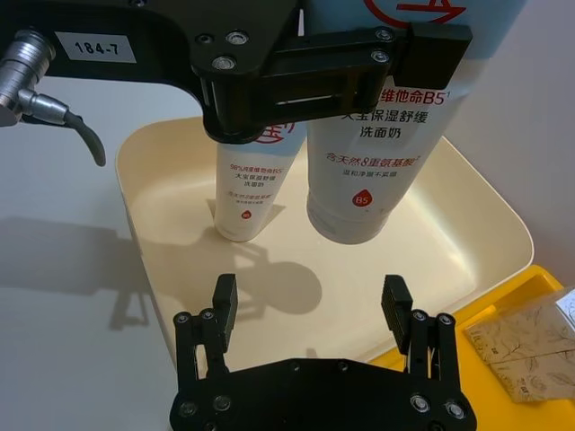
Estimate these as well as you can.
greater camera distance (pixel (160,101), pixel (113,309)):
pixel (160,101)
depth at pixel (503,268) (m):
0.351
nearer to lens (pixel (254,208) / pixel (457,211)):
pixel (254,208)
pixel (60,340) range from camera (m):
0.267
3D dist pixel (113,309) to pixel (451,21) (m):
0.296
